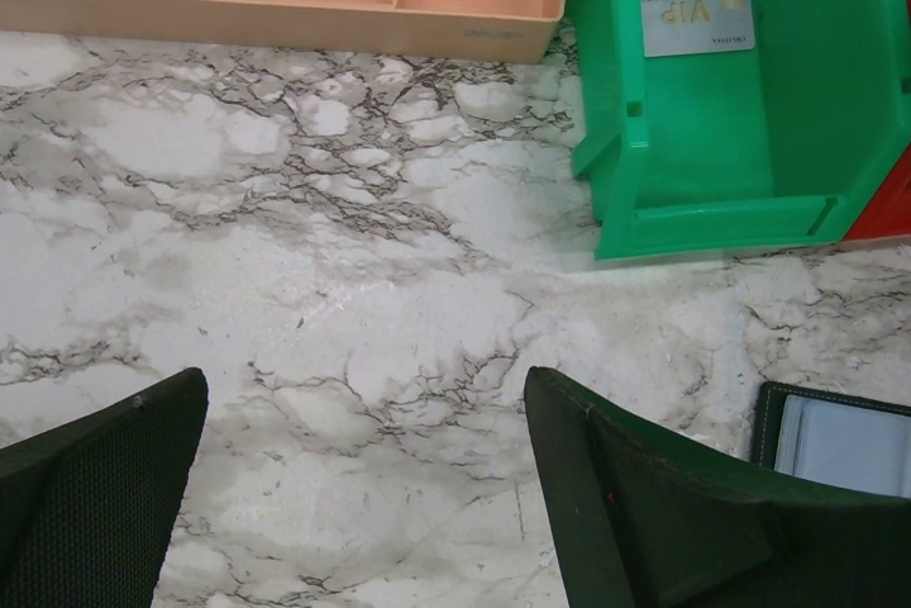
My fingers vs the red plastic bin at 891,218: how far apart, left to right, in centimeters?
Looks like 24.6 centimeters to the right.
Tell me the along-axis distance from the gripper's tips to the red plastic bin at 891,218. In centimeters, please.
Roughly 11.6 centimeters.
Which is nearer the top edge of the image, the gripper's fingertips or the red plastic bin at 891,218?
The red plastic bin at 891,218 is nearer the top of the image than the gripper's fingertips.
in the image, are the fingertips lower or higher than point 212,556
In the image, the fingertips appear higher than point 212,556.
